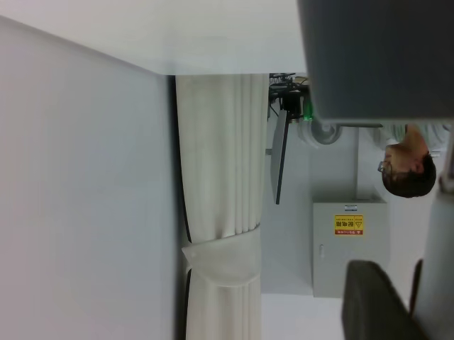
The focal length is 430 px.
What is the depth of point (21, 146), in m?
0.399
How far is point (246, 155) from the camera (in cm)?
87.2
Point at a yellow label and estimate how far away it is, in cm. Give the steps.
Pixel: (347, 224)
Edges: (334, 225), (363, 225)
Apparent size = 363 − 334 = 29 px
Real size ≈ 23.0 cm
Depth = focal length × real size / apparent size = 430 × 23.0 / 29 = 341.0 cm
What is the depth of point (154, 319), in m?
0.781
